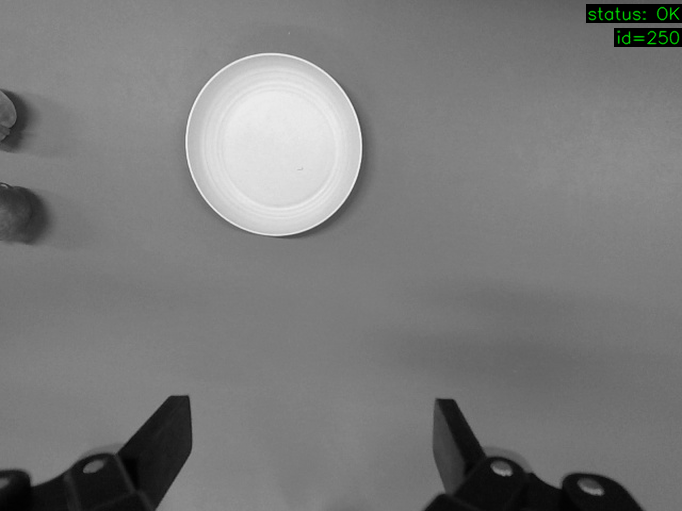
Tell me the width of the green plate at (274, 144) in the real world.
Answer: It's about 9.0 in across.
